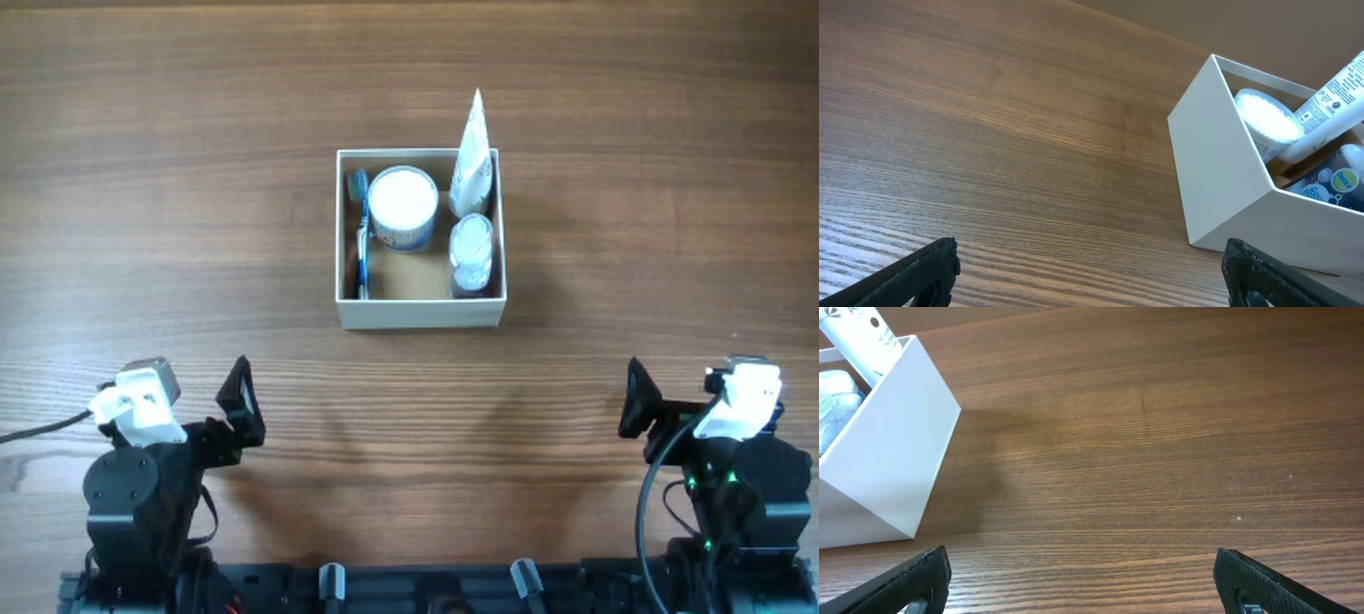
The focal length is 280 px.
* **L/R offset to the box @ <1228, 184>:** Right by 4.5 inches
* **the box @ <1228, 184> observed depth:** 9.1 inches
